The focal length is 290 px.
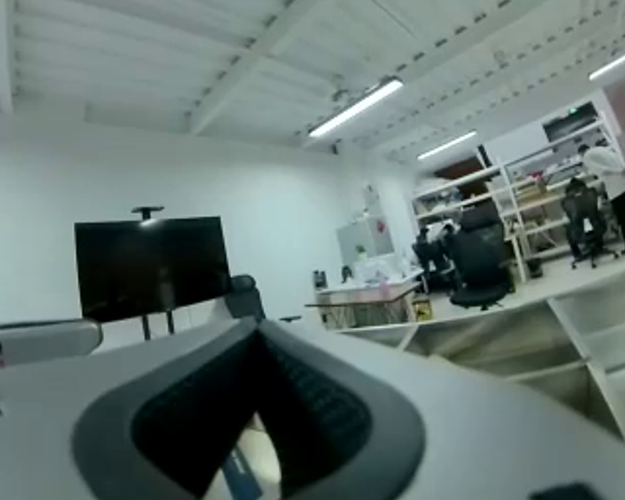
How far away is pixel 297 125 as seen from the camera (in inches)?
148.66

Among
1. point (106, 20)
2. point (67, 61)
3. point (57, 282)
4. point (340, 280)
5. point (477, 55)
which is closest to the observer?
point (106, 20)

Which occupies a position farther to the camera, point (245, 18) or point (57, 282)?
point (57, 282)

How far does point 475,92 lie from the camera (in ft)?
11.841

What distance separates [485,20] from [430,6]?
757mm

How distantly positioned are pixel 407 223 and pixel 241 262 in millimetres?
3798

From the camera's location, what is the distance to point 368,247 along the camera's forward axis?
4.106 metres

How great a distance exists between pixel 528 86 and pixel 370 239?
11.814 ft

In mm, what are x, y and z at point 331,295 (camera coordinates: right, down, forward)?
(223, 545, 3647)

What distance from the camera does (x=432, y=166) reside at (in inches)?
220.91

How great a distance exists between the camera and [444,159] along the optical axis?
5.439 meters

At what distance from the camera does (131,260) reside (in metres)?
2.059

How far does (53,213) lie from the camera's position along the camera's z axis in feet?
6.357

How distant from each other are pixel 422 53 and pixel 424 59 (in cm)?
6.8

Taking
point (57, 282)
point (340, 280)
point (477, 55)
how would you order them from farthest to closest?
point (340, 280) > point (477, 55) > point (57, 282)

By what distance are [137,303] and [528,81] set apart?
5.756 metres

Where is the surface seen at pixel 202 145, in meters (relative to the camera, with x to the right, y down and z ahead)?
(-1.235, -1.145, 3.024)

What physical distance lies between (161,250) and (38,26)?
1.931 metres

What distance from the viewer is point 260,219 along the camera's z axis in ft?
11.403

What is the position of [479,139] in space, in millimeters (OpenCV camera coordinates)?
(3093, -1816, 4896)

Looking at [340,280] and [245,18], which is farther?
[340,280]

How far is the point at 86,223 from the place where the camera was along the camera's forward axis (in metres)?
1.823

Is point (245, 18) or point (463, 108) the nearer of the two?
point (245, 18)
